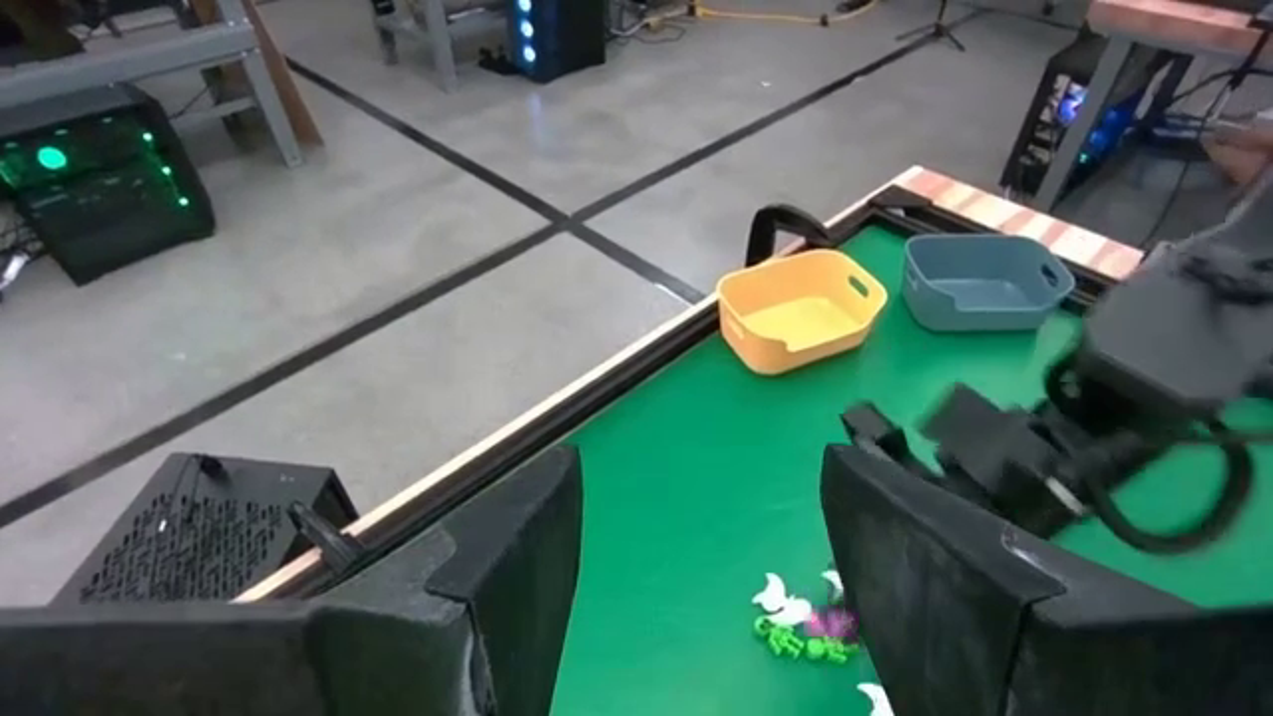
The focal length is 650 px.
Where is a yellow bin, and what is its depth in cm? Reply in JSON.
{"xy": [802, 301], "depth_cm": 71.1}
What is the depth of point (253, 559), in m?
0.819
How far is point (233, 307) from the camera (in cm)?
216.4
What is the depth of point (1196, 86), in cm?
259.4
